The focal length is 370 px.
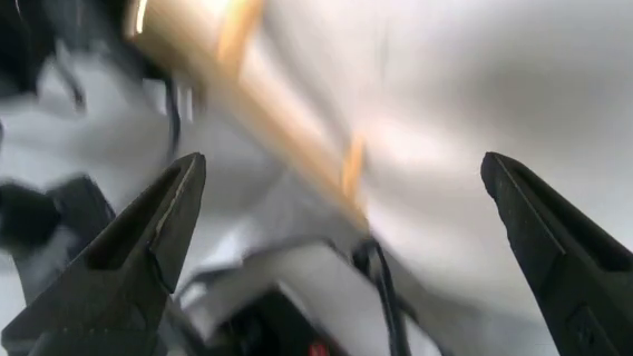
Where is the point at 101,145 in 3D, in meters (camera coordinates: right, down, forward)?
(-0.384, -0.059, 0.653)

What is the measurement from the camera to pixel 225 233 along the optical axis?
96.1 centimetres

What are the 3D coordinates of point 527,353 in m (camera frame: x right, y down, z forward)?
(0.338, 0.281, 0.582)

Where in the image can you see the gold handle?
(239,25)

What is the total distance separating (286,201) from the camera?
93.1 centimetres

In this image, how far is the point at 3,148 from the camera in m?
0.579

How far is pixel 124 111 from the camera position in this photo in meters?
0.649

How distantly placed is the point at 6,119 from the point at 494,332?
85.5 cm

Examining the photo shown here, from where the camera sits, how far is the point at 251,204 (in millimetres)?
958

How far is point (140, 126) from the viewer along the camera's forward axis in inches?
26.43

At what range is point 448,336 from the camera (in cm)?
64.5

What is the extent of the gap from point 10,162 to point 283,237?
540 millimetres

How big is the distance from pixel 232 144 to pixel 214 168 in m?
0.071

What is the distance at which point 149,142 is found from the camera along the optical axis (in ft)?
2.299
